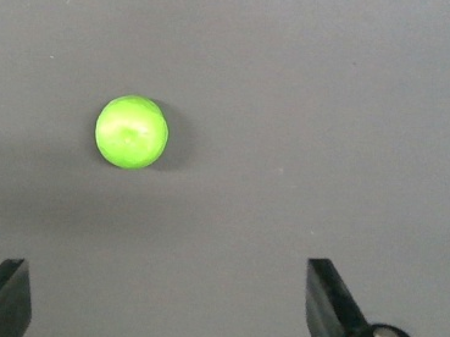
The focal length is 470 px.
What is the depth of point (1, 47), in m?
0.532
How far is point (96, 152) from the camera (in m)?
0.551
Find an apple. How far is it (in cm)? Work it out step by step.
Location: (131, 132)
Endpoints: (94, 132), (168, 132)
Span in the image = 168 − 94 = 74 px
Actual span ≈ 7.7 cm
Distance = focal length × actual span / span in the image = 470 × 7.7 / 74 = 48.9 cm
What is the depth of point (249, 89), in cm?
53.5
